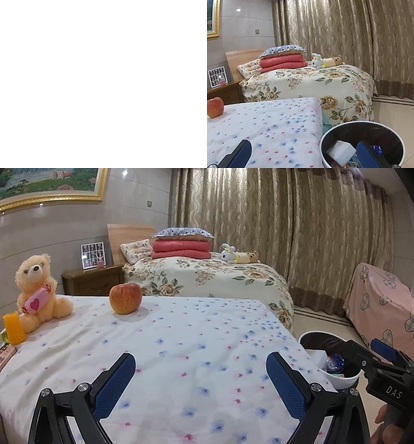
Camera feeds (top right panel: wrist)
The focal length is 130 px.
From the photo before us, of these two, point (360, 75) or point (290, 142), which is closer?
point (290, 142)

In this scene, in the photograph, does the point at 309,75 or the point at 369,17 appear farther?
the point at 369,17

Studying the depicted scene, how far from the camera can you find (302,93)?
1.057 m

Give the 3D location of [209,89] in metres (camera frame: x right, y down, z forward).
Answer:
(-1.272, 0.009, 1.237)

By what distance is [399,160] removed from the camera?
0.178 meters

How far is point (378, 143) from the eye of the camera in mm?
289

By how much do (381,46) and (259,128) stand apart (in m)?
1.951

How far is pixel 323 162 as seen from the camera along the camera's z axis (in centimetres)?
19.8

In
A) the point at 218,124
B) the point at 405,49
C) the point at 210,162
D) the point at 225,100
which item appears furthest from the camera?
the point at 405,49

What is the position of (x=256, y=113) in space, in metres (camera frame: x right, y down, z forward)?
(-0.186, 0.098, 0.400)

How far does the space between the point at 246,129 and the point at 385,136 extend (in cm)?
38.4

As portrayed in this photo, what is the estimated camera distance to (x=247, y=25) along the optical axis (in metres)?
1.860

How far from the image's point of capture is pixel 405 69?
1542 mm

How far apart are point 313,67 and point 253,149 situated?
4.219 ft

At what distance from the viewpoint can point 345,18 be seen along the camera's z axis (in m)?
1.819

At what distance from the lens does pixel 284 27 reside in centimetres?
231.8

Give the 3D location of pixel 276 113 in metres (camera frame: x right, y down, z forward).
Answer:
(-0.110, 0.093, 0.389)

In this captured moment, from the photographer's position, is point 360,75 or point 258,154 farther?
point 360,75

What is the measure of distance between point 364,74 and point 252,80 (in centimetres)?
131.3

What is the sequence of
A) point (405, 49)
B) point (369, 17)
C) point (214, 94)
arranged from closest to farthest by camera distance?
point (214, 94) < point (405, 49) < point (369, 17)

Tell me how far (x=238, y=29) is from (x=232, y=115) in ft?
6.235

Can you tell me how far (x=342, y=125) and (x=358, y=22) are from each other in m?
1.911

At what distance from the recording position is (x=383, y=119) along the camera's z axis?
1.136m
